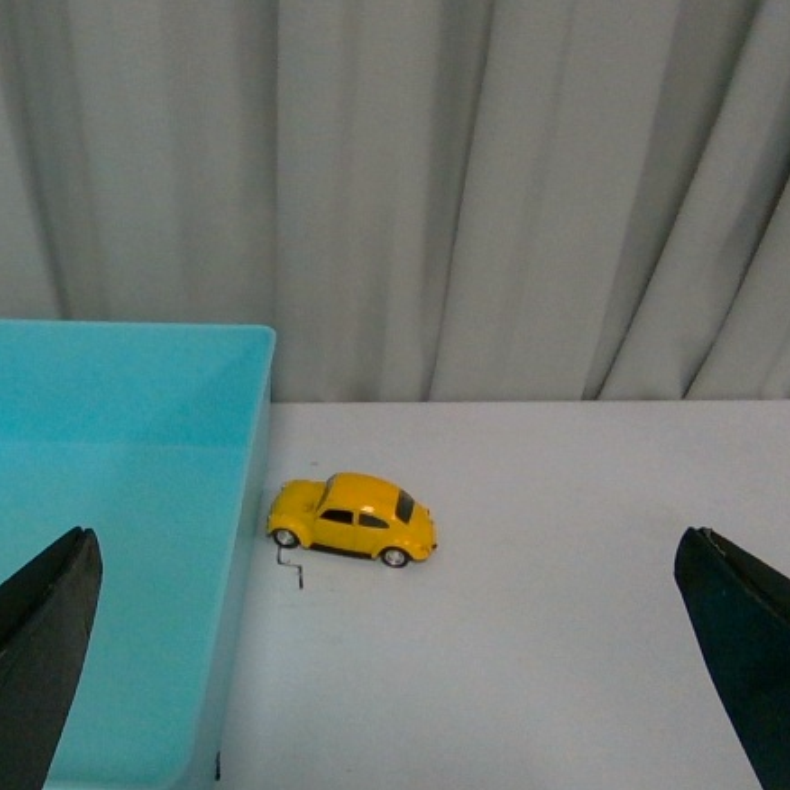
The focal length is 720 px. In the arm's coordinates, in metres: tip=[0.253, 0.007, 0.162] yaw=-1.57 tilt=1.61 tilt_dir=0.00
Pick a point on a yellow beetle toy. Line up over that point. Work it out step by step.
Yellow beetle toy: at (352, 520)
Going straight down, the gripper lands: below the image
Offset right in the image ≈ 0.021 m
Offset up in the image ≈ 0.266 m
Image right, in the arm's axes = (cos(yaw), sin(yaw)) = (cos(-1.57), sin(-1.57)) = (0.001, -1.000)
Image up, in the arm's axes = (-sin(yaw), cos(yaw)) = (1.000, 0.001)
Move = offset right × image right + offset up × image up = 0.021 × (0.001, -1.000) + 0.266 × (1.000, 0.001) = (0.266, -0.021) m
Target = tip + move = (0.253, 0.007) + (0.266, -0.021) = (0.519, -0.014) m
Distance to move = √(0.266² + (-0.021)²) = 0.267 m
Lined up to begin with (within 0.02 m)? 0.267 ≥ 0.02, so no
